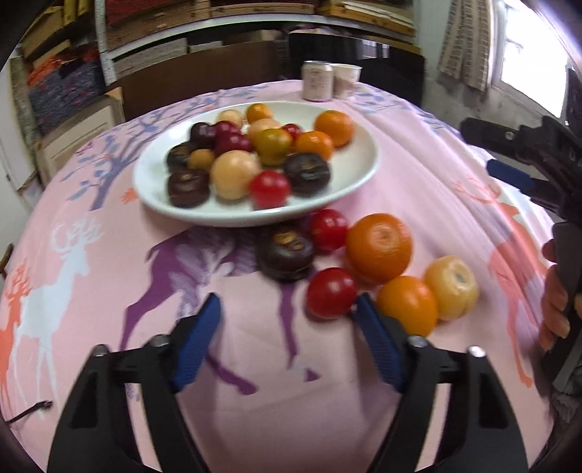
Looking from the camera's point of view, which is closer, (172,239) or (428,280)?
(428,280)

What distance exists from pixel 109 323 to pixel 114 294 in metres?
0.02

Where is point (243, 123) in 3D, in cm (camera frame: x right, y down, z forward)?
(-5.9, -15.7, 26.8)

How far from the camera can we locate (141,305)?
0.422ft

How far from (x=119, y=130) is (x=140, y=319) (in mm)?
508

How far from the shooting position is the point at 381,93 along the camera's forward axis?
0.45 metres

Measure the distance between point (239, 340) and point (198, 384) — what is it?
3.8 centimetres

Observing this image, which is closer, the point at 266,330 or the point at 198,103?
the point at 266,330

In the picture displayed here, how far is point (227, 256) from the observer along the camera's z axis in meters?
0.16

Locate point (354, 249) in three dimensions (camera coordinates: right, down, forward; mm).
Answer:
(40, 6, 130)

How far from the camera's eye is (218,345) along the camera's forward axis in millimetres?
116

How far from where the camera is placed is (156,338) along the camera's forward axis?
0.234 ft

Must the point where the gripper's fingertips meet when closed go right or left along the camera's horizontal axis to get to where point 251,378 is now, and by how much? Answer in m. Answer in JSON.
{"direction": "left", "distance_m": 0.019}

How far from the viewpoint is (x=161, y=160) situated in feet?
0.70

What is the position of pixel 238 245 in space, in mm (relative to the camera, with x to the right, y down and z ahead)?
(-36, 4, 164)

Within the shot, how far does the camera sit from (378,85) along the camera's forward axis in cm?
131.9

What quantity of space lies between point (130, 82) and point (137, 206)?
1.06 metres

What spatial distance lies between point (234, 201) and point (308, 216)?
0.06 meters

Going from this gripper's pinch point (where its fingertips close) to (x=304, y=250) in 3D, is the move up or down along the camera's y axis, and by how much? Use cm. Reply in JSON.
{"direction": "up", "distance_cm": 2.8}

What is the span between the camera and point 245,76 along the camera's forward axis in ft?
2.93

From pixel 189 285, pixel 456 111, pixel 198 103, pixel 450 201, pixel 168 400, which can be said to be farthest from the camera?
pixel 456 111

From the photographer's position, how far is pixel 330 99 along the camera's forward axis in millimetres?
417

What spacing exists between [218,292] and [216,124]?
0.584 ft

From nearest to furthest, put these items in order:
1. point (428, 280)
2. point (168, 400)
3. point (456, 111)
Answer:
point (168, 400), point (428, 280), point (456, 111)

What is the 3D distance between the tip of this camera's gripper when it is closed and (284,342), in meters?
0.03

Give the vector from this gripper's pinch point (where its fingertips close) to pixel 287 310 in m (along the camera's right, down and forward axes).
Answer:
(0.000, 0.008, 0.001)

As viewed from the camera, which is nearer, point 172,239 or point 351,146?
point 172,239
